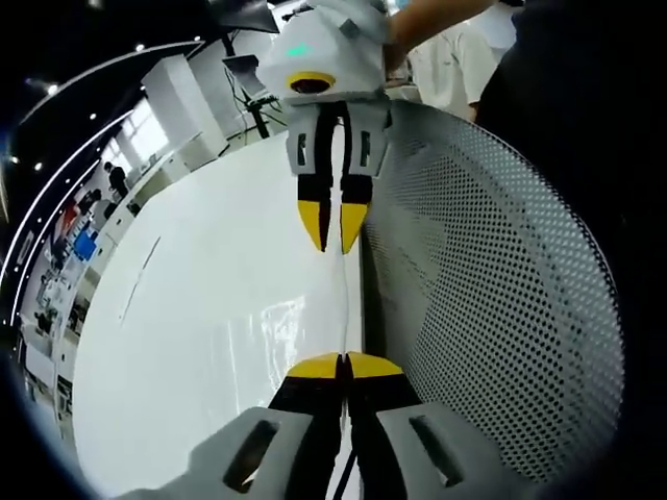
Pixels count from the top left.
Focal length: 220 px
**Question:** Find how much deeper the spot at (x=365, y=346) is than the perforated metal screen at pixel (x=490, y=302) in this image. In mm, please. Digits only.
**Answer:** 109

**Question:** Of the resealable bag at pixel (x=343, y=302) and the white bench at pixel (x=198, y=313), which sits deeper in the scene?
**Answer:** white bench

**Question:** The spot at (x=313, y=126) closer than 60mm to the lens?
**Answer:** No

